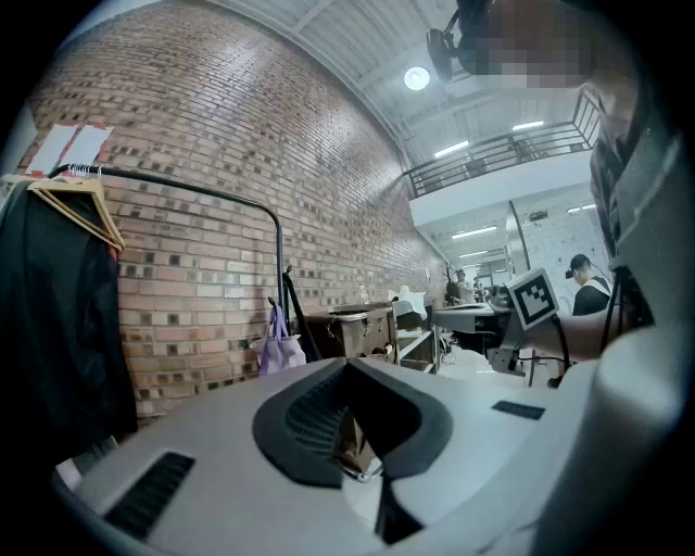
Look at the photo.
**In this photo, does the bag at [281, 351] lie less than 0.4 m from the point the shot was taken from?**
No.

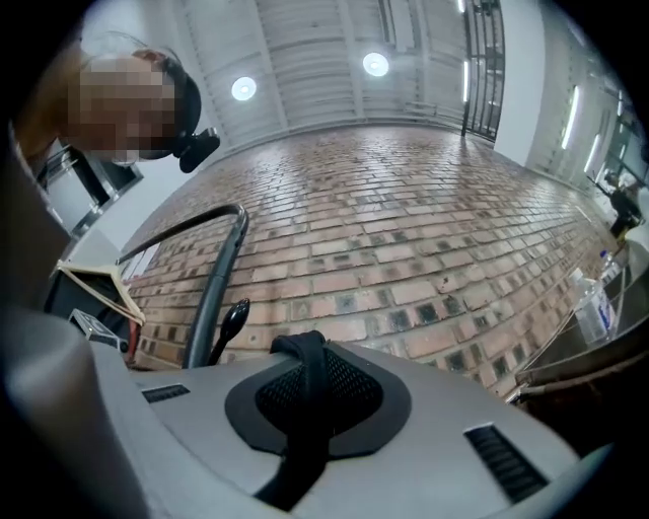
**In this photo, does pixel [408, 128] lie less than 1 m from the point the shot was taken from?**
No.

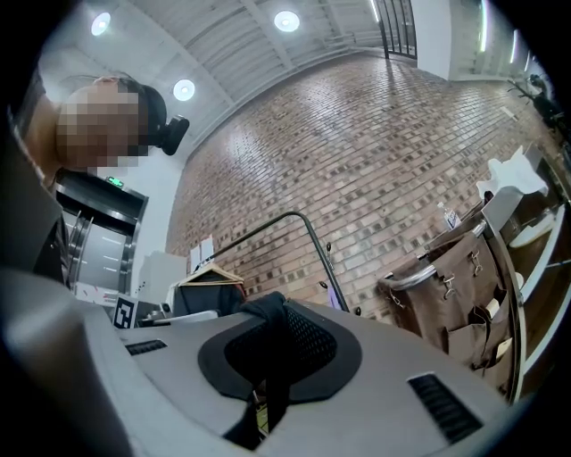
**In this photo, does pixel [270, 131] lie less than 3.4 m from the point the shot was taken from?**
Yes.

